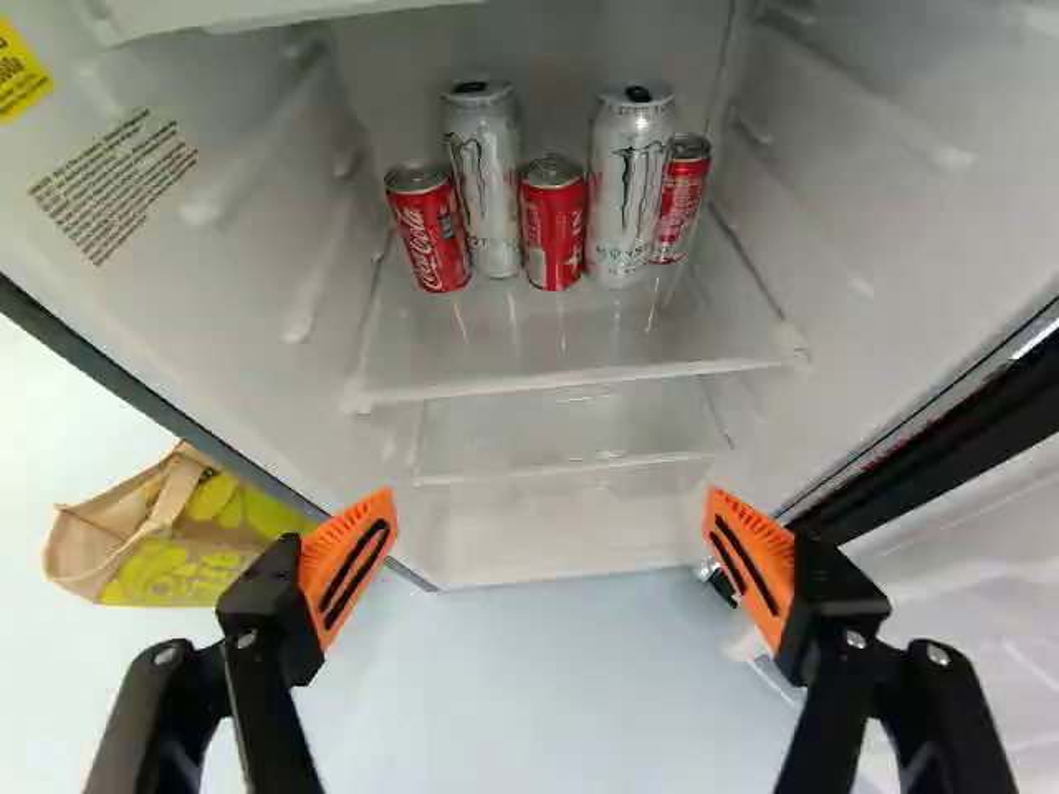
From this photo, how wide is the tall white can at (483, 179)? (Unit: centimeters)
5

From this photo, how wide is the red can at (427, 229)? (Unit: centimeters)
5

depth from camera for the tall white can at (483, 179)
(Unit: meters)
0.33

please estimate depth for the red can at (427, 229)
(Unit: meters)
0.34

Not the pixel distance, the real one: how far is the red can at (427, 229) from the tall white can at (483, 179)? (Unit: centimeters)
6

